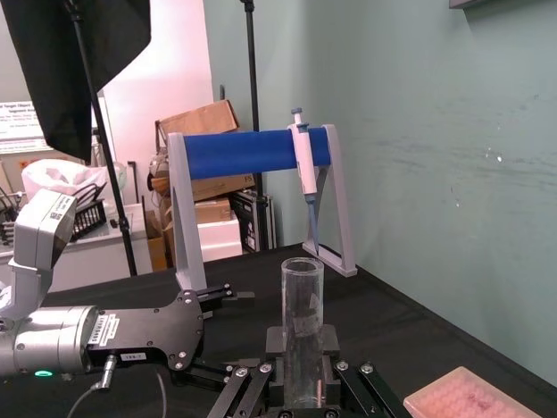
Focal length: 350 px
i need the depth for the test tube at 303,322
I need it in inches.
The z-distance from the camera to the test tube at 303,322 is 5.9 inches.
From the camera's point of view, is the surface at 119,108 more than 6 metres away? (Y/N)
N.
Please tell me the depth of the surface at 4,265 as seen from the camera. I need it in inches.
Seen from the camera, the surface at 4,265 lies at a depth of 41.3 inches.
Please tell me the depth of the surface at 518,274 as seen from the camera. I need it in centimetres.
From the lens, the surface at 518,274 is about 68.9 centimetres away.
